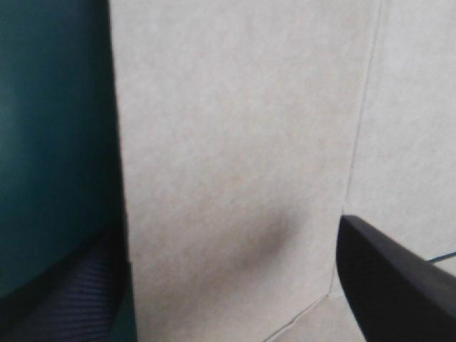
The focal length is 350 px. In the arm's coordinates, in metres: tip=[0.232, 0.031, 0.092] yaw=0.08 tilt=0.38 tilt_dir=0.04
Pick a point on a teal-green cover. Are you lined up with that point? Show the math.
Teal-green cover: at (50, 107)
Where the gripper would land: (229, 245)
Error right in the image ≈ -0.047 m
Error up in the image ≈ 0.050 m
Image right, in the arm's axes = (cos(yaw), sin(yaw)) = (cos(0.08), sin(0.08)) = (0.997, 0.080)
Image up, in the arm's axes = (-sin(yaw), cos(yaw)) = (-0.080, 0.997)
Move = error right · image right + error up · image up = -0.047 · (0.997, 0.080) + 0.050 · (-0.080, 0.997) = (-0.051, 0.046) m
New position = tip + move = (0.232, 0.031) + (-0.051, 0.046) = (0.181, 0.077) m
Length of the move = √((-0.051)² + 0.046²) = 0.069 m
Lined up (within 0.02 m)? 0.069 ≥ 0.02, so no
